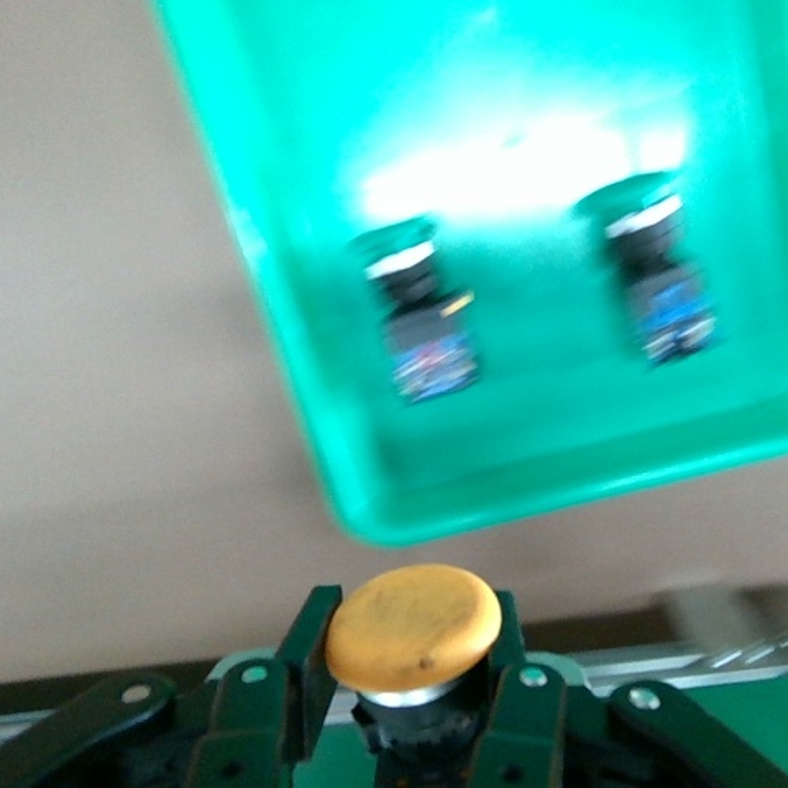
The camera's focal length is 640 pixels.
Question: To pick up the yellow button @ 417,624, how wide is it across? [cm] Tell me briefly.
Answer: Around 3.7 cm, I'd say.

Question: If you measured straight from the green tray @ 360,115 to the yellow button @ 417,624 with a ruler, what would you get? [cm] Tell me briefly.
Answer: Around 23.4 cm.

